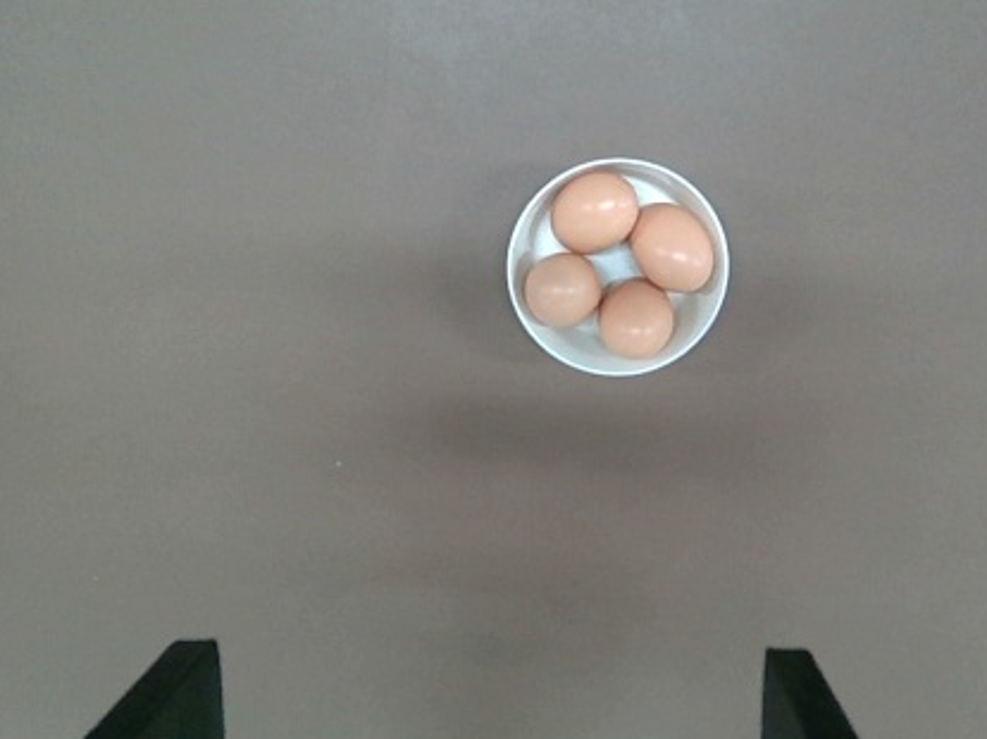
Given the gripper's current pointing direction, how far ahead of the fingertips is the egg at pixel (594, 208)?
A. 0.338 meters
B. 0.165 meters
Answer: A.
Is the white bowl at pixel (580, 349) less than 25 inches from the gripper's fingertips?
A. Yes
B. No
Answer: A.
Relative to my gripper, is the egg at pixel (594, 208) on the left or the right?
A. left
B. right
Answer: B.
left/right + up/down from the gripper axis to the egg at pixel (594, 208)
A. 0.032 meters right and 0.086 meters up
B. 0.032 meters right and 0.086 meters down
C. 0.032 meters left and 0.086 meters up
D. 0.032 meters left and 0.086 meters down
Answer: A.
